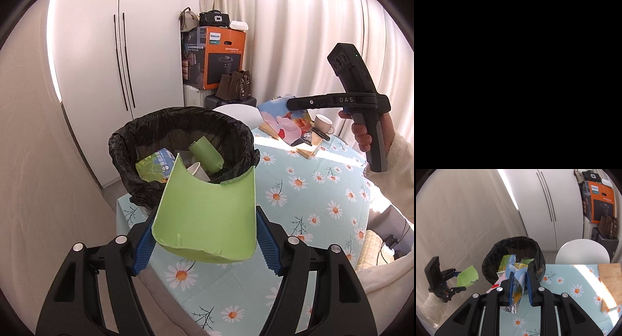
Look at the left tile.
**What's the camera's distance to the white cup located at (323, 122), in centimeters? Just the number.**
59.6

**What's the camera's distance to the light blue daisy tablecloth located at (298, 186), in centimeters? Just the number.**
42.1

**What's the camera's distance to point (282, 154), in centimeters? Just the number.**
52.7

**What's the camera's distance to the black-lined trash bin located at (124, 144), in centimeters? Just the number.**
25.5

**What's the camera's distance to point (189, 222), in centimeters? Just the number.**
10.7

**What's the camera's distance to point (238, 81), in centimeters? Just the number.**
103.8

